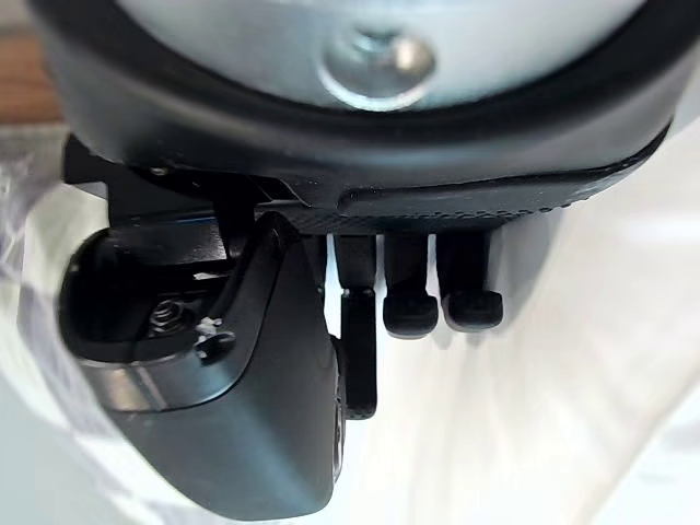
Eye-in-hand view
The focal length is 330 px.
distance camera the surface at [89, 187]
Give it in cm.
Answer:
Roughly 6.2 cm.
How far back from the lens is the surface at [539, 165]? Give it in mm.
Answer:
Roughly 51 mm.
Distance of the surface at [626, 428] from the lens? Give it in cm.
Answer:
Roughly 11.2 cm.
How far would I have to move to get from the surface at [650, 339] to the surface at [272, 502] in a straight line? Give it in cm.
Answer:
Roughly 11.9 cm.
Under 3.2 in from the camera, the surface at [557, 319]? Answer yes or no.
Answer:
No.
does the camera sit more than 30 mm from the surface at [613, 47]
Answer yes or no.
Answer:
Yes.
